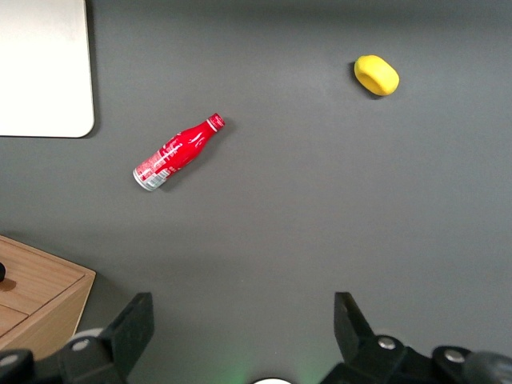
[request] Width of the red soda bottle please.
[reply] Approx. 4.9 centimeters
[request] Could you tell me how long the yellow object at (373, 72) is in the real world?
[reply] Approx. 8.3 centimeters
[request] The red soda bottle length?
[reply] Approx. 19.4 centimeters
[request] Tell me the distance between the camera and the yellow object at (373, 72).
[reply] Approx. 52.7 centimeters
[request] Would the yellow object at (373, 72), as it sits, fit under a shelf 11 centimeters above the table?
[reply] Yes
